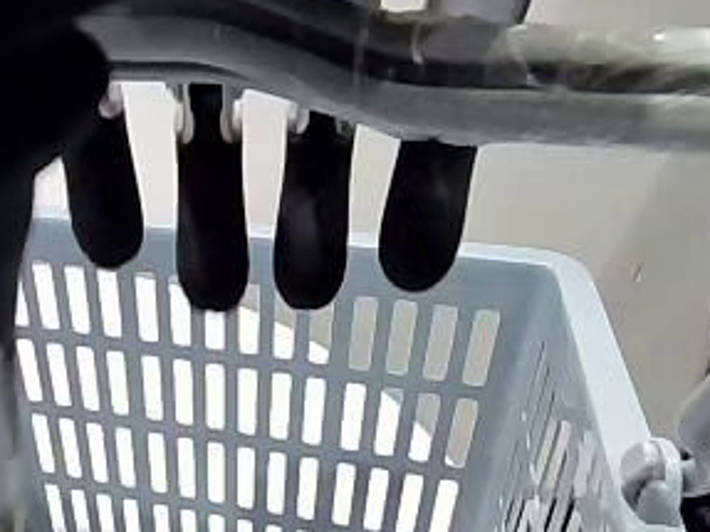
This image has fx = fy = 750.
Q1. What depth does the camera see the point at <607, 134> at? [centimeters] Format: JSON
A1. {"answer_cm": 9.4}

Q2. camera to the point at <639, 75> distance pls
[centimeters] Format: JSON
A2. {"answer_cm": 9.1}

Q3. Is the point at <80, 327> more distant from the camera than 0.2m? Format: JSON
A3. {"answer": true}

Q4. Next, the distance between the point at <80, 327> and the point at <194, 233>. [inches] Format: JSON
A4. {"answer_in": 7.1}

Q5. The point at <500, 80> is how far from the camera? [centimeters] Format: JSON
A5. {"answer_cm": 8.9}

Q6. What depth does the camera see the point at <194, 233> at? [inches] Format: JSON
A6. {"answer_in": 5.8}

